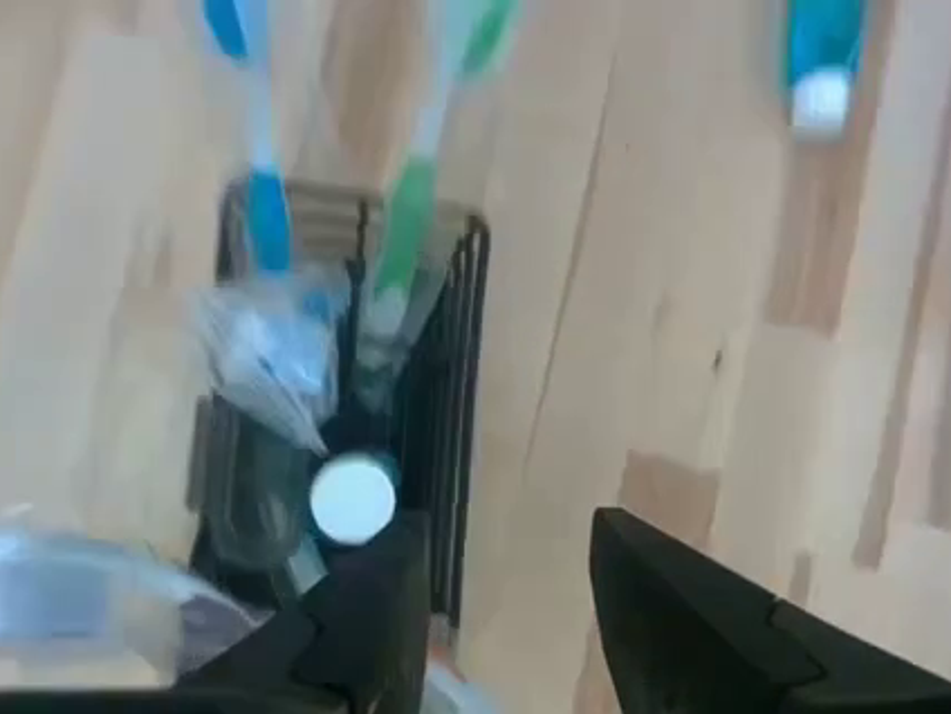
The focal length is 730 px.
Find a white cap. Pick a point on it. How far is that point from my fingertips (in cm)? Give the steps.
Where the fingertips would meet: pixel (518, 538), depth ≈ 11.0 cm
White cap: pixel (822, 88), depth ≈ 32.1 cm
Forward = object depth − fingertip depth = 32.1 − 11.0 = 21.1 cm
Right of the fingertips ≈ 15.6 cm
Down from the fingertips ≈ -16.3 cm
Straight-line distance = √(forward² + right² + down²) = √(21.1² + 15.6² + (-16.3)²) = 30.9 cm
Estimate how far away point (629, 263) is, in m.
0.322
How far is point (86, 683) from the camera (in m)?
0.276
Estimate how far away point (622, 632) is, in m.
0.091
